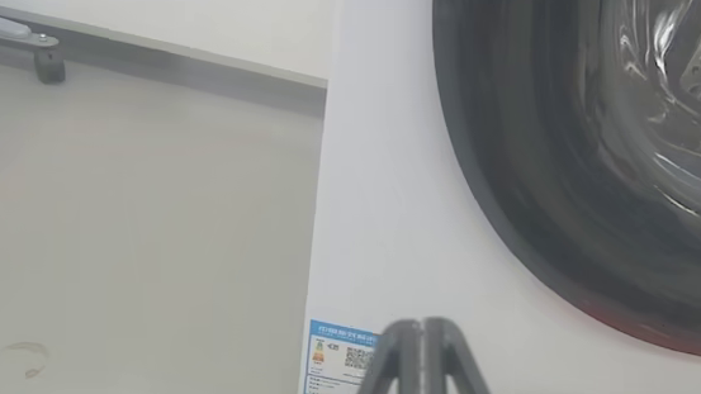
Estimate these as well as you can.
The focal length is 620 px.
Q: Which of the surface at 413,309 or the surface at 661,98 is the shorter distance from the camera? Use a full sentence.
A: Out of the surface at 413,309 and the surface at 661,98, closest to the camera is the surface at 661,98.
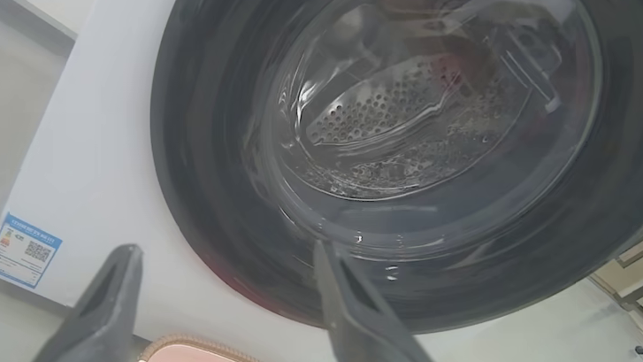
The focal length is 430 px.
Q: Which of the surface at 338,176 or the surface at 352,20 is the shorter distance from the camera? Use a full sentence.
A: Out of the surface at 338,176 and the surface at 352,20, closest to the camera is the surface at 352,20.
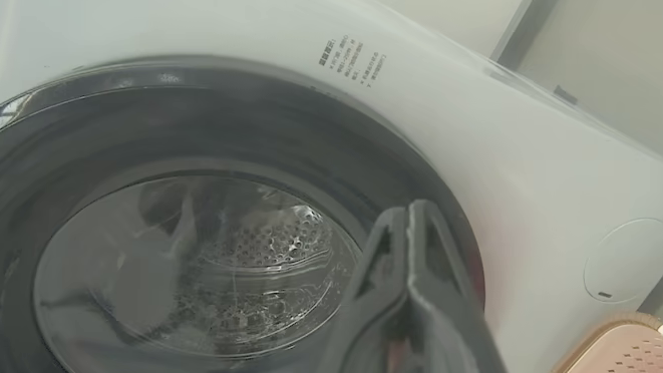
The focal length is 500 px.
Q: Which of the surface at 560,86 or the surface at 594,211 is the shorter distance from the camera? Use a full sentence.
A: Out of the surface at 560,86 and the surface at 594,211, closest to the camera is the surface at 594,211.
